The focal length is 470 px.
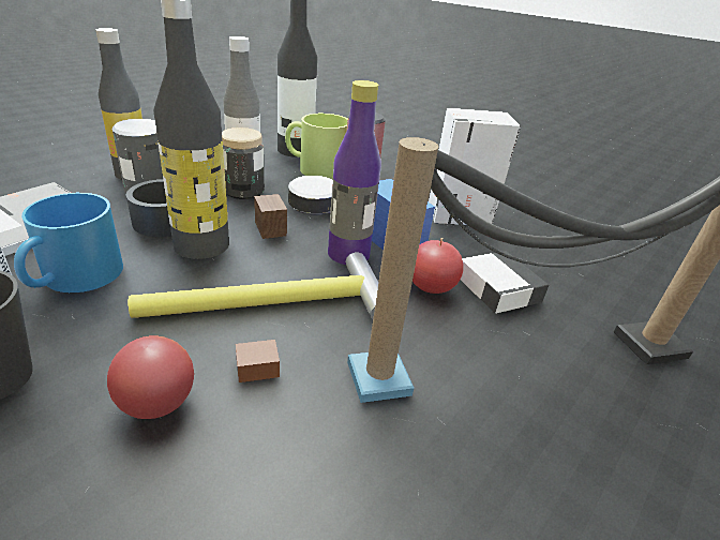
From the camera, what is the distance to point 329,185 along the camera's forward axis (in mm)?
771

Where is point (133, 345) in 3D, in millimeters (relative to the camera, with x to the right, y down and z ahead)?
(-191, 63, 387)

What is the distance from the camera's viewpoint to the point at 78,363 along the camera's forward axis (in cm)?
45.2

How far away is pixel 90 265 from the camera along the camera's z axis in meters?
0.531

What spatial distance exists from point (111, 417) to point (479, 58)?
2.199m

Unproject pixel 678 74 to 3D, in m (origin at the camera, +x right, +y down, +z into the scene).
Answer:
(1.463, -0.901, 2.234)

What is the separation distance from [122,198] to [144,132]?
0.120m

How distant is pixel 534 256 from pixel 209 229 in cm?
46.9

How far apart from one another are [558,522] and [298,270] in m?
0.395

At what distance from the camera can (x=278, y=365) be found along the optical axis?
456mm

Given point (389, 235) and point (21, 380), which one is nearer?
point (389, 235)

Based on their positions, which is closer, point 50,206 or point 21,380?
point 21,380

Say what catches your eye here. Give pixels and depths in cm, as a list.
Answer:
- hammer (263,294): 53.9 cm
- bottle (190,144): 53.5 cm
- mug (73,246): 50.9 cm

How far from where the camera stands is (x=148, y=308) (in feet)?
1.651

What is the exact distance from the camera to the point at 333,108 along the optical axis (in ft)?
4.190

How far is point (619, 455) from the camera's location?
43.2cm

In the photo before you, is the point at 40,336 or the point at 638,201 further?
the point at 638,201

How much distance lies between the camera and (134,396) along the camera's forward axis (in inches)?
14.54
